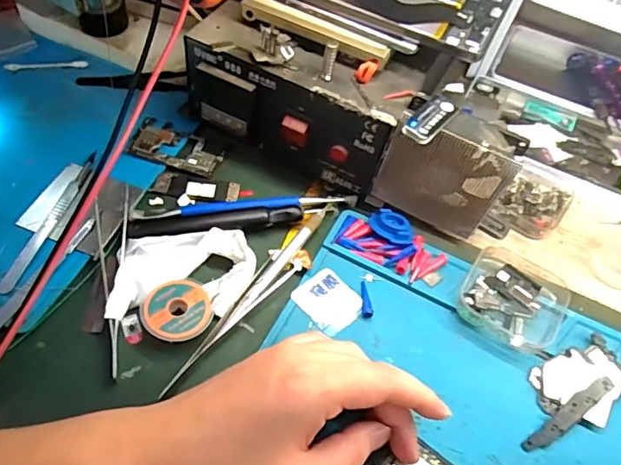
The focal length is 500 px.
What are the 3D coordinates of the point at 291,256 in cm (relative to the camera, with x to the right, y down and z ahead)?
(-1.4, 1.7, 35.1)

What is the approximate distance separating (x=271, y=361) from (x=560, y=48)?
0.478 m

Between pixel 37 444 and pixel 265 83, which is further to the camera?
pixel 265 83

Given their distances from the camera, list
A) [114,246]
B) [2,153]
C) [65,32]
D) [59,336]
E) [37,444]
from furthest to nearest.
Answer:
1. [65,32]
2. [2,153]
3. [114,246]
4. [59,336]
5. [37,444]

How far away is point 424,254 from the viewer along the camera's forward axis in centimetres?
36.1

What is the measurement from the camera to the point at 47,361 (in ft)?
0.956

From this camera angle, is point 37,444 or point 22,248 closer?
point 37,444

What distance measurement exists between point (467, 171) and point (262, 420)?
212 mm

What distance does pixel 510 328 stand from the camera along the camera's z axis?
1.111 ft

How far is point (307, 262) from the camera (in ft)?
1.154

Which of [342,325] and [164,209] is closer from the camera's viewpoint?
[342,325]

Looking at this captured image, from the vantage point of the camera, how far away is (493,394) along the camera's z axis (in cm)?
31.6

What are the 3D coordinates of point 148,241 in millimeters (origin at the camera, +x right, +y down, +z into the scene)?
(-115, 6, 341)

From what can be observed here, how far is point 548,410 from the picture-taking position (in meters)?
0.311

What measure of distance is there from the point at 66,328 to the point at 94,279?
3.7 centimetres

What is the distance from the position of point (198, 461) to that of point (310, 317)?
0.435 feet

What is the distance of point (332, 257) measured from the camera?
1.175 ft

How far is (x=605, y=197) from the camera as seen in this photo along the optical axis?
435 mm

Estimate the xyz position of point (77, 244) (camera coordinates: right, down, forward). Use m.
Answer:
(-0.163, 0.009, 0.333)

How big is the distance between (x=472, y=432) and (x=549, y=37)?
0.431m

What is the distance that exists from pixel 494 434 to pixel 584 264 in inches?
6.47

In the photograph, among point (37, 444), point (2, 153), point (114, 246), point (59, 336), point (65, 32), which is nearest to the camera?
point (37, 444)

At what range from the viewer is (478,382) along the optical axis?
12.56 inches
